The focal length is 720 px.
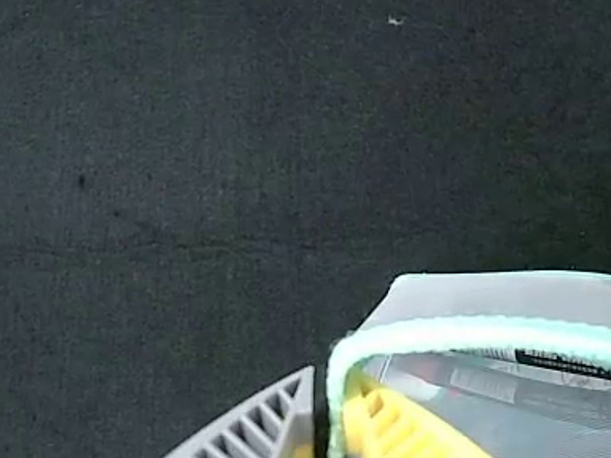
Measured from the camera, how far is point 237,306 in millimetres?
272

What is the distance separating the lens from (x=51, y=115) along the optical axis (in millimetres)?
303

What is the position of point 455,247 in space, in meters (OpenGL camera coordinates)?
(0.055, -0.007, -0.261)

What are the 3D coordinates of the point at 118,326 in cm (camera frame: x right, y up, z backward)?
(-7.1, -3.7, -28.0)

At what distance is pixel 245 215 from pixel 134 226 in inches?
1.74

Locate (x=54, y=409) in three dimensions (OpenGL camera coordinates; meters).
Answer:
(-0.095, -0.069, -0.279)

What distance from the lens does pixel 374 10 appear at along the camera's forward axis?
284 mm

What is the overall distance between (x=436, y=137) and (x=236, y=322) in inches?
4.00

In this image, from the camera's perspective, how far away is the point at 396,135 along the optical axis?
272mm

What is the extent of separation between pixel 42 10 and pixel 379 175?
158 mm

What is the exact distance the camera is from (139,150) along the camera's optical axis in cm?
29.2

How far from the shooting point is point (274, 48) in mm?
289

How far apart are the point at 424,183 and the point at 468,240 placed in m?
0.027

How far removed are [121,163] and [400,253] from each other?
0.379 feet

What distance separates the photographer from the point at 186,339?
10.77 inches

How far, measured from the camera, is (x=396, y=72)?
277 mm

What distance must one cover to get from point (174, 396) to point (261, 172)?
0.296 feet

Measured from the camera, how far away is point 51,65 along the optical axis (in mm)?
307
